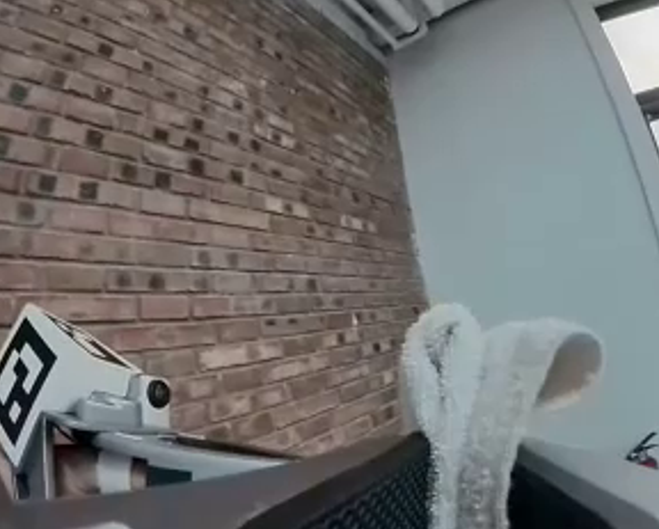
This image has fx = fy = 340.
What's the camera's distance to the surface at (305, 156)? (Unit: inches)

48 in

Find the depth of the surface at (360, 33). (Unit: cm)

171 cm

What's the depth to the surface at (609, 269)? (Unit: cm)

101 cm

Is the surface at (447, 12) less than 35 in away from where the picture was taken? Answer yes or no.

No

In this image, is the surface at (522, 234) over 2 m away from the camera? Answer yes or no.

No

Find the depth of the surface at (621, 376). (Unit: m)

0.95 m

